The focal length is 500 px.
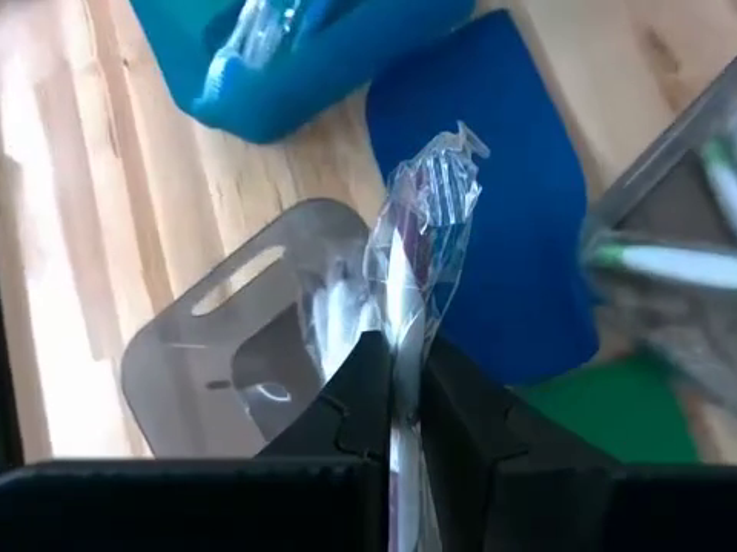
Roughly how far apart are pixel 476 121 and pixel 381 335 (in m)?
0.213

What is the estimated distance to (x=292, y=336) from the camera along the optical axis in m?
0.296

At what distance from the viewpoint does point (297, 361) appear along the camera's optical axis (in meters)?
0.293

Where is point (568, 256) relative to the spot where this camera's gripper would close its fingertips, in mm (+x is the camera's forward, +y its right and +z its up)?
(152, 96, 30)

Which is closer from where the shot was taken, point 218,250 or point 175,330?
point 175,330

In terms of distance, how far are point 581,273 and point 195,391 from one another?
213 millimetres

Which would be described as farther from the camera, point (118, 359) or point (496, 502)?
point (118, 359)

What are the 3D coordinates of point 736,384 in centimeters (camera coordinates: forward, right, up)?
(23.7, 17.5, -5.2)

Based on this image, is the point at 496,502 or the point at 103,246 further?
the point at 103,246

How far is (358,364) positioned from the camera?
0.091 meters

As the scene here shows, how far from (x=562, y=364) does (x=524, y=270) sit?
52mm

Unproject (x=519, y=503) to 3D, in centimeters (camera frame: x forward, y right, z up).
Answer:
(5.2, 1.6, -2.4)

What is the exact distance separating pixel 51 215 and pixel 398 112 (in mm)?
264

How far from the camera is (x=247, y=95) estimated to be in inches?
10.76

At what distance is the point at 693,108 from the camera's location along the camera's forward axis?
21.4cm

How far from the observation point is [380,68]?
0.299 m

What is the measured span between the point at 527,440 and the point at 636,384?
8.62 inches

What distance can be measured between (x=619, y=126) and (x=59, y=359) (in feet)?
1.258

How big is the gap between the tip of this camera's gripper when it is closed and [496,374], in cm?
16.8

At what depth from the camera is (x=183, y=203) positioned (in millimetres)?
332

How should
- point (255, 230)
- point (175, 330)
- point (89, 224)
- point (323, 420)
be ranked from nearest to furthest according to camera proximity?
point (323, 420), point (175, 330), point (255, 230), point (89, 224)

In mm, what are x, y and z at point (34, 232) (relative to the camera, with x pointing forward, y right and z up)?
(361, -247, 32)

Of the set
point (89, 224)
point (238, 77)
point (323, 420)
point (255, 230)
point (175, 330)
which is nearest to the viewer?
point (323, 420)

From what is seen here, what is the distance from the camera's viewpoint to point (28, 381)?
34.3 centimetres

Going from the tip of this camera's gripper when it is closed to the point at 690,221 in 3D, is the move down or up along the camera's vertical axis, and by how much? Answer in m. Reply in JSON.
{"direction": "up", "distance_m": 0.047}

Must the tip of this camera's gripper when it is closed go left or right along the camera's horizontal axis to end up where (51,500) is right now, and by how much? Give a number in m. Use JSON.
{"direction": "left", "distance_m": 0.030}

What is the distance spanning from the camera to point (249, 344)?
0.302m
